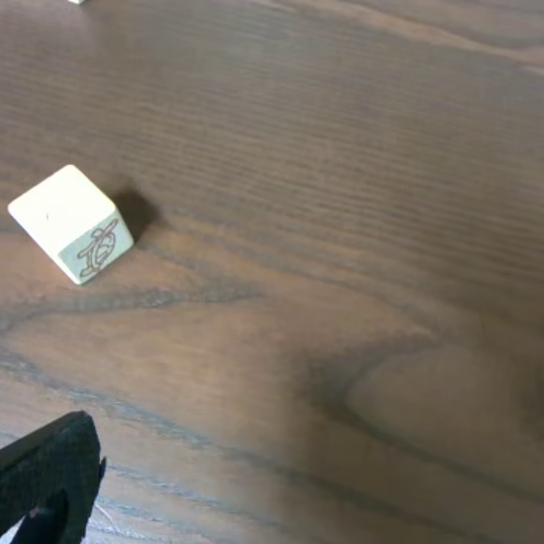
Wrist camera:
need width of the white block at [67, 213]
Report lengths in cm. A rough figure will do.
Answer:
approx. 4cm
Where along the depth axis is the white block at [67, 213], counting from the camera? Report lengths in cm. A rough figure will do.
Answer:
approx. 19cm
